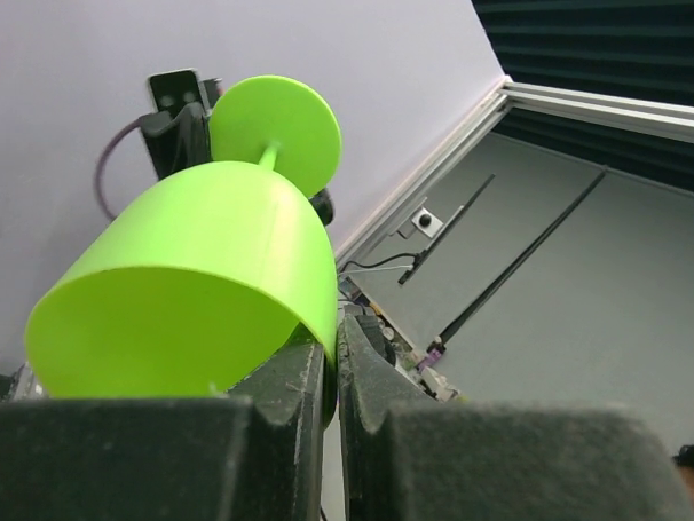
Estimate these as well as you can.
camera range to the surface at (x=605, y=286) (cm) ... 259
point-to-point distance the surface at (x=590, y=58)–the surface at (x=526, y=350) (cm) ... 163
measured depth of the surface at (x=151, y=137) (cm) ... 30
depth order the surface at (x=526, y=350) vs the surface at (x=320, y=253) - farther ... surface at (x=526, y=350)
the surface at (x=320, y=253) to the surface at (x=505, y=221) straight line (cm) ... 332
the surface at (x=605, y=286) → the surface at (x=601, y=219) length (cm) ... 49
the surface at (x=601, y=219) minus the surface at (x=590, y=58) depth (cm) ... 48
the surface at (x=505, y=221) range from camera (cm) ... 325
